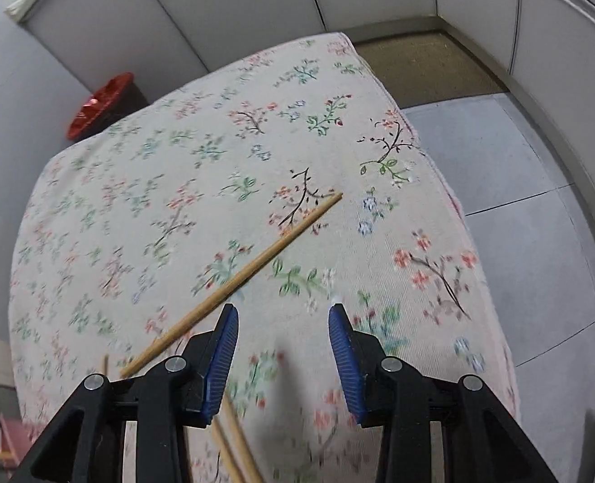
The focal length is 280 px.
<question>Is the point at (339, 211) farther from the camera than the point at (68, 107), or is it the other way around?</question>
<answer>the point at (68, 107)</answer>
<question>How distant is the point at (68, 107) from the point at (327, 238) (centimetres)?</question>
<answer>92.9 cm</answer>
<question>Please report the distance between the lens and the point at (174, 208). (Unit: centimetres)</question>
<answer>23.6 cm</answer>
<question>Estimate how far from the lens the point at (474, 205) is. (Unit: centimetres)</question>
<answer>46.0 cm</answer>
